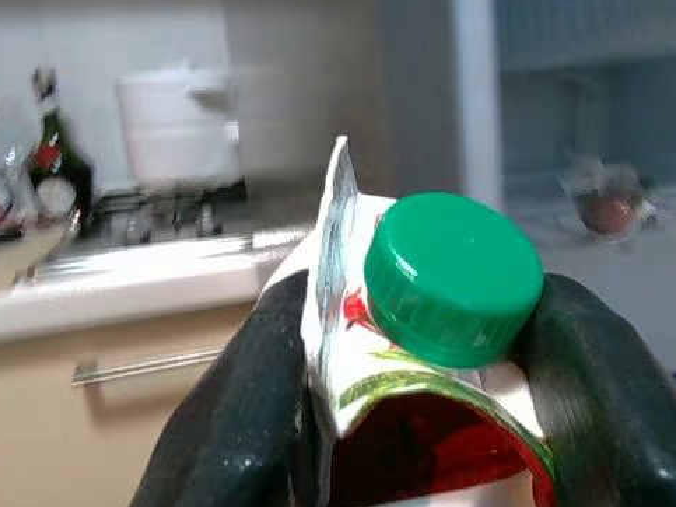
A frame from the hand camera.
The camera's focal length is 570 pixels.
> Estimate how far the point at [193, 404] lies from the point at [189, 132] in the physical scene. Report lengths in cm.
approx. 85 cm
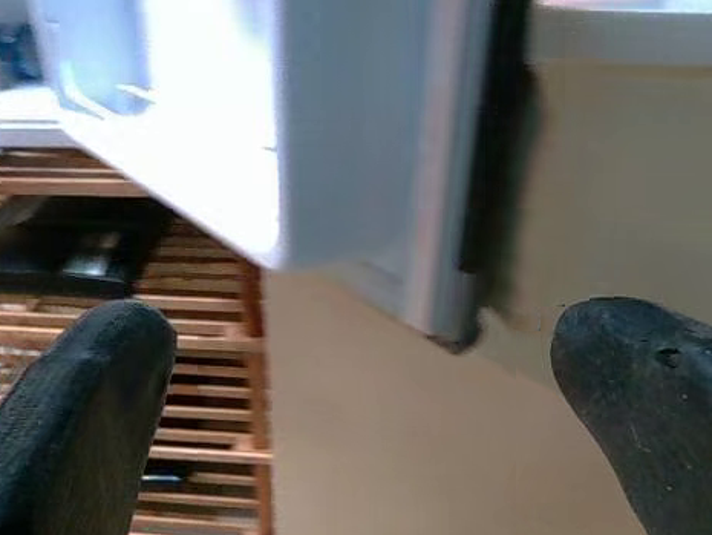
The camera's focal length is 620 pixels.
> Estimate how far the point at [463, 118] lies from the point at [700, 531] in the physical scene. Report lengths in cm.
approx. 20 cm
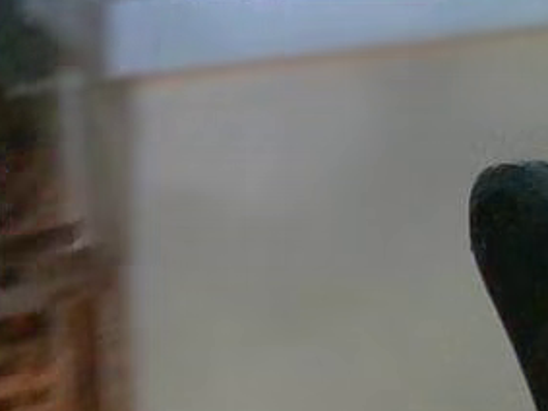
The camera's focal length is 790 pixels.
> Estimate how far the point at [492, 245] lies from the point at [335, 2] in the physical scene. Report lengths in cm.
approx. 34 cm
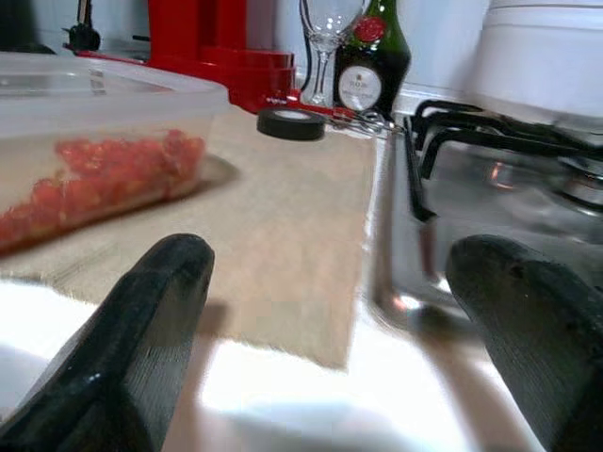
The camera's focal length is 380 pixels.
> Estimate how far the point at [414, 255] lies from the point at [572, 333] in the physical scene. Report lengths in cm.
approx. 10 cm
